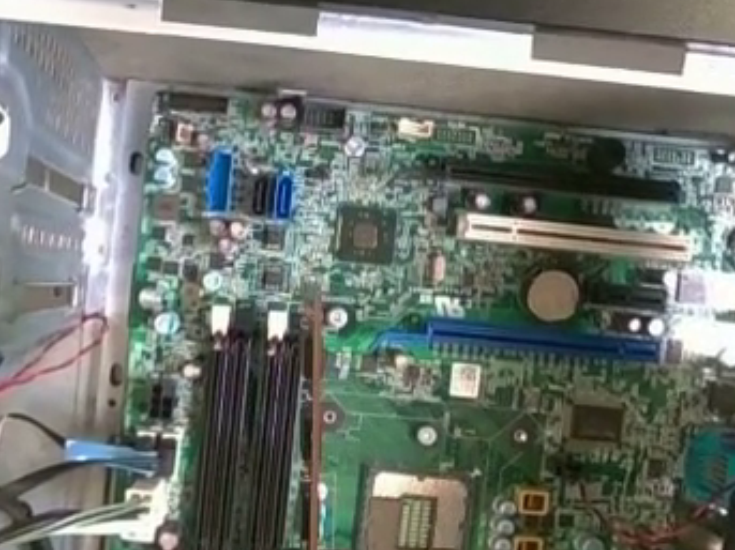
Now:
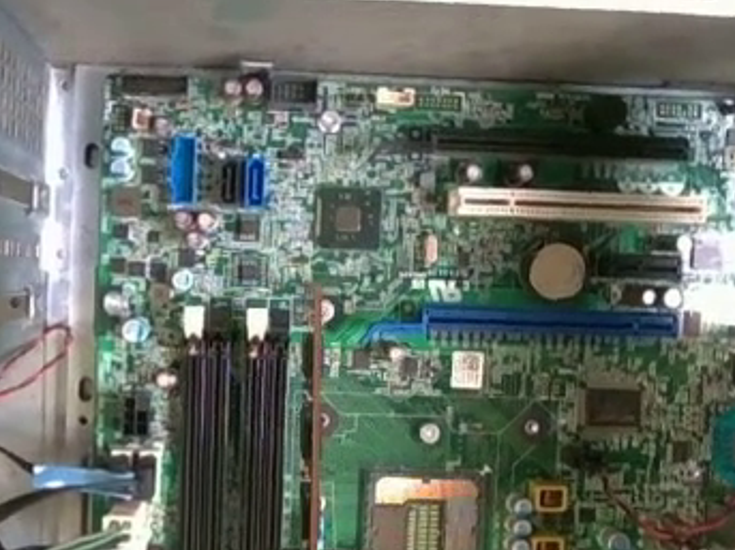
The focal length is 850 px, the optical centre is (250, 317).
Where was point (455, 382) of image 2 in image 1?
[453, 390]
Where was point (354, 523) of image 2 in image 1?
[353, 513]
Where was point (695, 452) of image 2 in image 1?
[669, 469]
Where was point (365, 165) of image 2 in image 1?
[384, 188]
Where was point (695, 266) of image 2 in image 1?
[680, 299]
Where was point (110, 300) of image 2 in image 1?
[145, 295]
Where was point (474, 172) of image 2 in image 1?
[482, 200]
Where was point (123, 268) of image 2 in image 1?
[158, 266]
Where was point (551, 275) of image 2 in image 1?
[547, 298]
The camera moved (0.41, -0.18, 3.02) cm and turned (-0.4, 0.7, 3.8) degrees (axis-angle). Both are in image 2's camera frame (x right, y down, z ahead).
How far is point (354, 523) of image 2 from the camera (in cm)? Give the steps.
In image 1: (353, 513)
Lens distortion: small
Without the rotation = (353, 513) rotated by (0.4, -0.7, -3.8) degrees = (355, 500)
Shift in y = 500 - 523 = -23 px
Pixels from centre = 500 - 317 = 183 px
Depth = (focal length · move down - pixels from centre · move ahead) / shift = (850 · (-0.18) - 183 · 3.02) / (-23) = (-153 - 552.66) / (-23) = -705.66 / (-23) = 30.7 cm
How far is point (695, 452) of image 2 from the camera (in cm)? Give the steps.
In image 1: (669, 469)
Lens distortion: small
Without the rotation = (669, 469) rotated by (0.4, -0.7, -3.8) degrees = (665, 434)
Shift in x = 665 - 695 = -30 px
Pixels from centre = 665 - 250 = 415 px
Depth = (focal length · move right - pixels from centre · move ahead) / shift = (850 · 0.41 - 415 · 3.02) / (-30) = (348.5 - 1253.3) / (-30) = -904.8 / (-30) = 30.2 cm
